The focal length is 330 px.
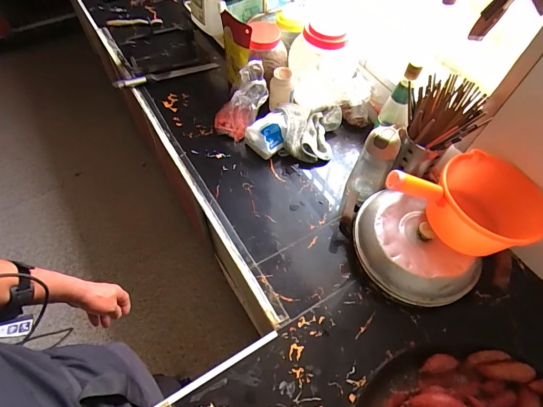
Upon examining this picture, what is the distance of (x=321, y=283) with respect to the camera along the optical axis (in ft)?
2.283

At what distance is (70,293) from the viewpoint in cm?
55.3

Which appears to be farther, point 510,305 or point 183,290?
point 183,290

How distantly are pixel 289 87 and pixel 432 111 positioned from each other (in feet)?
1.179

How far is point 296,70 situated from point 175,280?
100.1 centimetres

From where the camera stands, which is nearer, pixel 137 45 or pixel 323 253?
pixel 323 253

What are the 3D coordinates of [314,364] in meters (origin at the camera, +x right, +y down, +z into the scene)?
(0.078, 0.294, 0.611)

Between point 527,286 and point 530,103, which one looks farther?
point 527,286

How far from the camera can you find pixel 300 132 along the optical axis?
0.846 metres

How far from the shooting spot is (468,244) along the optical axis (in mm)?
622

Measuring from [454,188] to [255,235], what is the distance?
443 millimetres

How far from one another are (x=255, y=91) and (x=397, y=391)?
715mm

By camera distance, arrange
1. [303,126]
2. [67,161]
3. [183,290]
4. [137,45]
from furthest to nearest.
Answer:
[67,161] > [183,290] > [137,45] > [303,126]

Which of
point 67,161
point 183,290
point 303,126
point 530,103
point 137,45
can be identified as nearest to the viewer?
point 530,103

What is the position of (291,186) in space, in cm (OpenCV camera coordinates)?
(5.0, -4.1, 82.7)

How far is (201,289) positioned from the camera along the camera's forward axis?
4.622ft

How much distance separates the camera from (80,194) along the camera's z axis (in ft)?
5.483

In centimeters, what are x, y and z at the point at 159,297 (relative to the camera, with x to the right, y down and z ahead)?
(-46.4, 39.2, 138.9)

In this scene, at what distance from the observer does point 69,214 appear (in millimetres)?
1613

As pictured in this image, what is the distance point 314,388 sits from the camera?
1.935ft

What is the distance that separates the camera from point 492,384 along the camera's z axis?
2.016 feet

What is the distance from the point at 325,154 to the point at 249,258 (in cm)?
33.1

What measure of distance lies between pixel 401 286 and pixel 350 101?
0.489m
